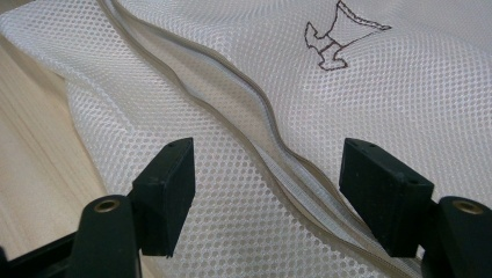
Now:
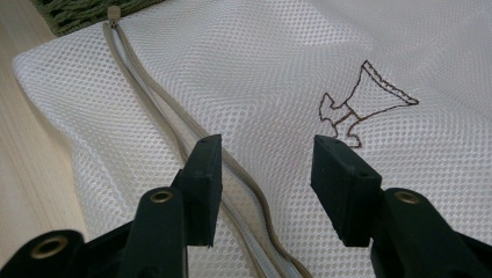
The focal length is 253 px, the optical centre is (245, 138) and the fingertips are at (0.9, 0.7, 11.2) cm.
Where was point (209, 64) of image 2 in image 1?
[193, 2]
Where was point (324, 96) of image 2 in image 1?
[307, 25]
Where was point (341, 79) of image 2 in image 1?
[320, 13]
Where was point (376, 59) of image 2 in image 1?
[348, 0]
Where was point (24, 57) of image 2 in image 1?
[9, 14]
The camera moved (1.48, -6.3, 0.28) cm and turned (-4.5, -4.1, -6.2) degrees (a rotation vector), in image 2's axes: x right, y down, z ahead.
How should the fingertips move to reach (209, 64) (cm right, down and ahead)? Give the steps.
Same point in image 1: (193, 2)
Lens distortion: small
Corrected for the turn = (193, 2) rotated by (4.5, 4.1, 6.2) degrees = (226, -27)
Disparity in y = -27 - 64 = -91 px
Pixels from centre = -27 - 138 = -165 px
Depth = (focal length · move down - pixels from centre · move ahead) / disparity = (253 · (-6.3) - (-165) · 0.28) / (-91) = (-1593.9 - (-46.2)) / (-91) = -1547.7 / (-91) = 17.0 cm
Right of the camera = (x - centre x) · depth / focal length = (209 - 245) · 17.0 / 253 = -2.4 cm
Down from the camera = (y - centre y) · depth / focal length = (64 - 138) · 17.0 / 253 = -5.0 cm
From the fingertips = (right, down, depth) - fingertips = (-2.4, -5.0, 17.0) - (0.9, 0.7, 11.2) = (-3.3, -5.7, 5.8) cm
Between the fingers? no
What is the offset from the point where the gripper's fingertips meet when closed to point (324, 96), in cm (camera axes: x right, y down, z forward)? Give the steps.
Same point in image 1: (307, 25)
Lens distortion: small
Corrected for the turn = (307, 25) rotated by (4.5, 4.1, 6.2) degrees = (343, 6)
Disparity in y = 6 - 96 = -90 px
Pixels from centre = 6 - 138 = -132 px
Depth = (focal length · move down - pixels from centre · move ahead) / disparity = (253 · (-6.3) - (-132) · 0.28) / (-90) = (-1593.9 - (-36.96)) / (-90) = -1556.94 / (-90) = 17.3 cm
Right of the camera = (x - centre x) · depth / focal length = (324 - 245) · 17.3 / 253 = 5.4 cm
Down from the camera = (y - centre y) · depth / focal length = (96 - 138) · 17.3 / 253 = -2.9 cm
From the fingertips = (right, down, depth) - fingertips = (5.4, -2.9, 17.3) - (0.9, 0.7, 11.2) = (4.5, -3.6, 6.1) cm
Between the fingers? no
